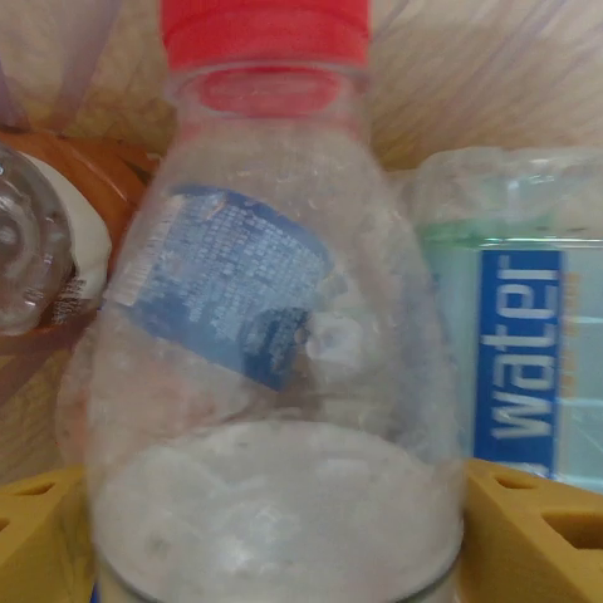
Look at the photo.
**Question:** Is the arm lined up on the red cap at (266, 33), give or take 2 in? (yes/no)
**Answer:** no

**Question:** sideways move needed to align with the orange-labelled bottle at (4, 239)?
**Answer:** left: 2.9 in

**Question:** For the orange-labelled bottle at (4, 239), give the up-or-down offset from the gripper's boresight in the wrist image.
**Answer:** up: 1.2 in

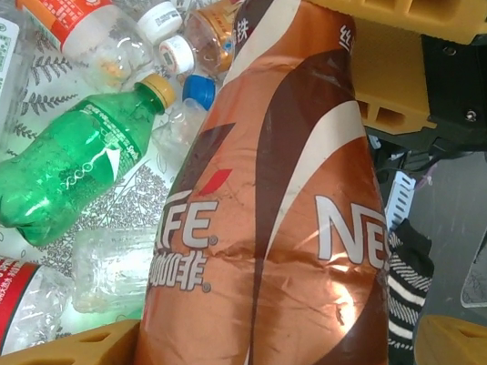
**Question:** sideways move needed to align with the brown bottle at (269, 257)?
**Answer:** left: 0.1 in

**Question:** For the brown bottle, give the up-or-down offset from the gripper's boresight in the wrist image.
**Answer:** up: 1.3 in

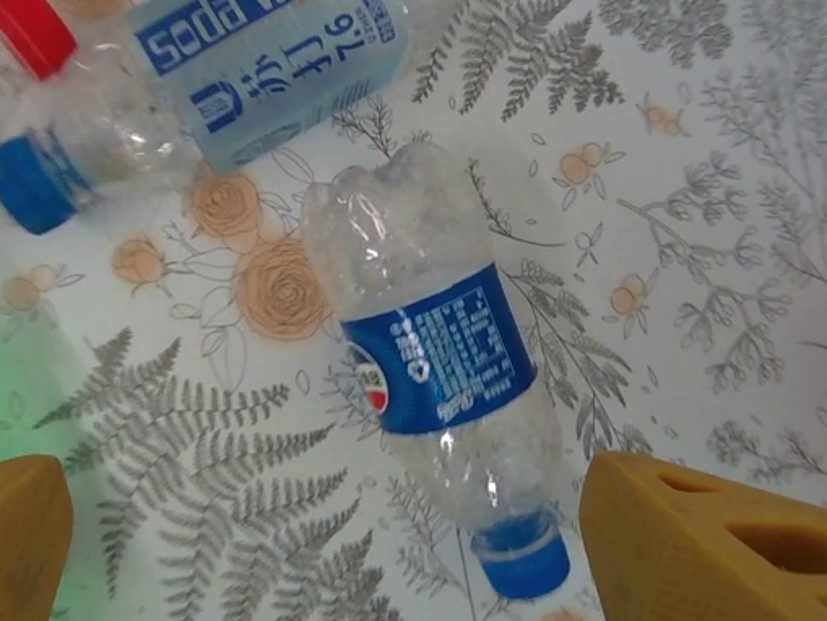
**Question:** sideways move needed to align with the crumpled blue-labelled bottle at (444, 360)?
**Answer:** right: 1.4 in

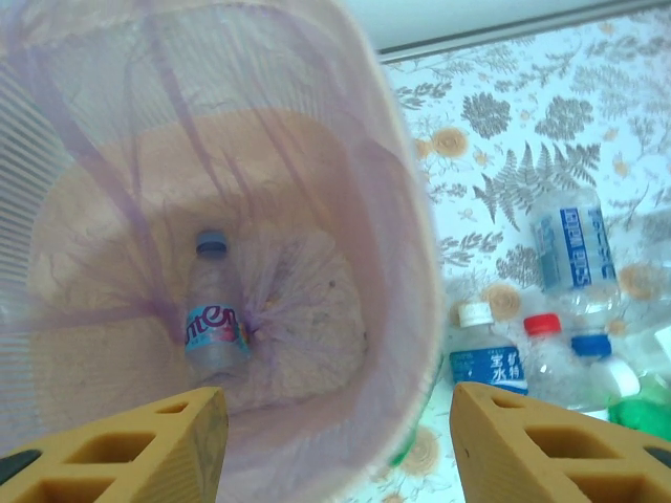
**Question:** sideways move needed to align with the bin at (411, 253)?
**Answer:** right: 1.1 in

